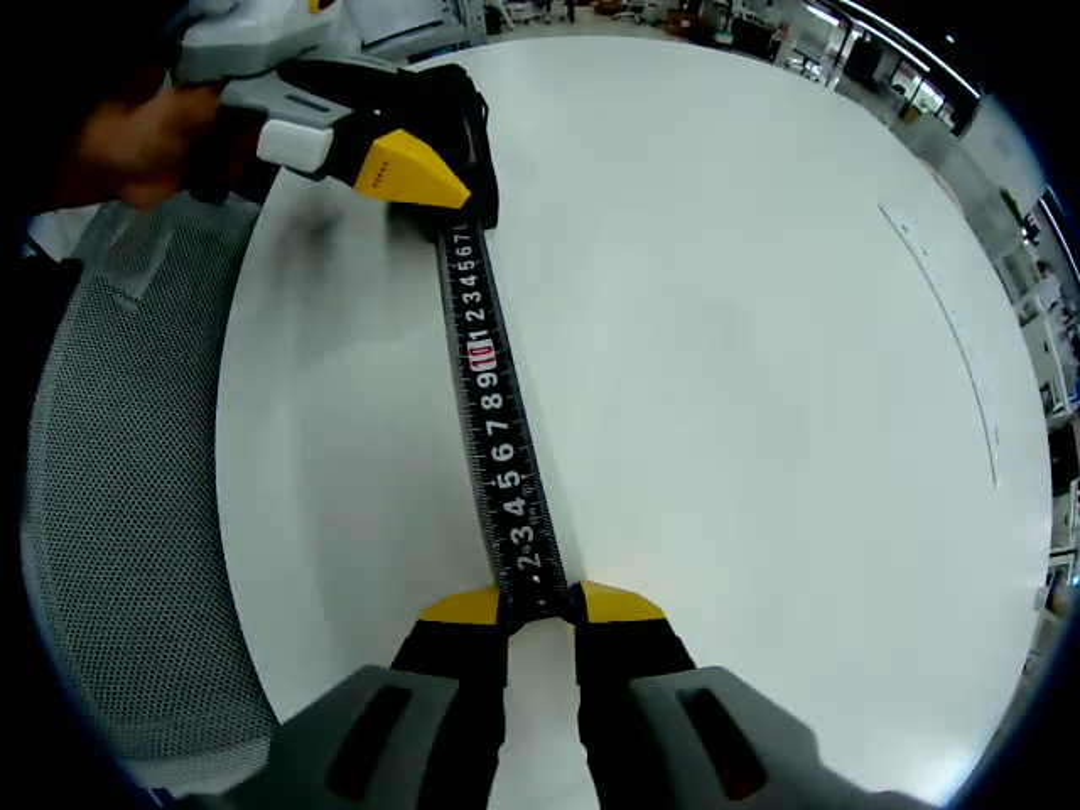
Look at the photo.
Guess how far the black tape measure seen at column 508, row 488 is from the lens.

12.0 centimeters

How wide is the black tape measure seen at column 508, row 488, so I know how far to open the claw?

2.3 centimeters

